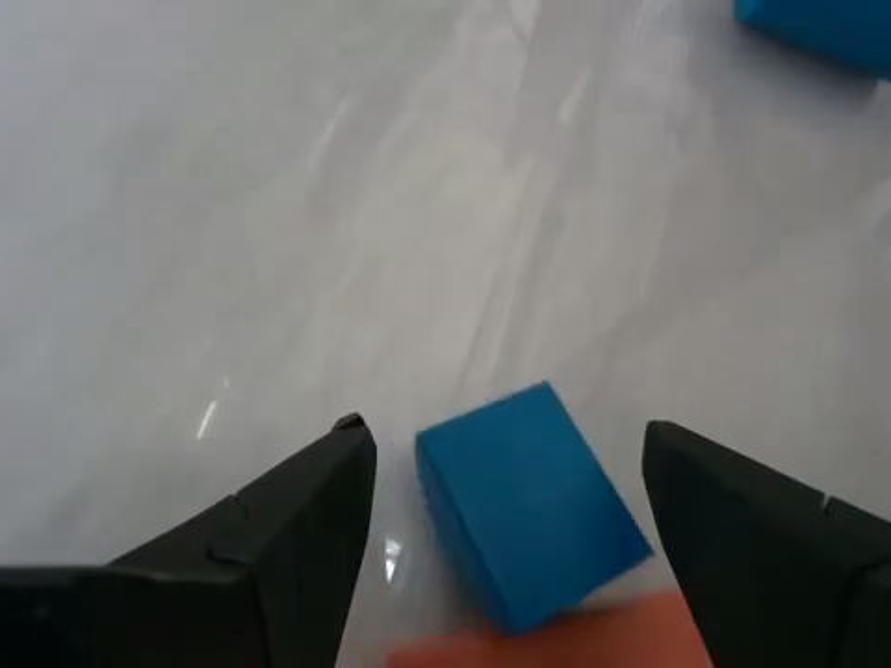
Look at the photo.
[request] Quick check: is the orange-red block seen at (574, 637) within 3 centimeters of the fingertips on the gripper, as the crow flies?
A) No
B) Yes
[reply] A) No
[request] Should the gripper go up or down in the frame to approach the blue block seen at (529, 505)?
A) down
B) up
[reply] A) down
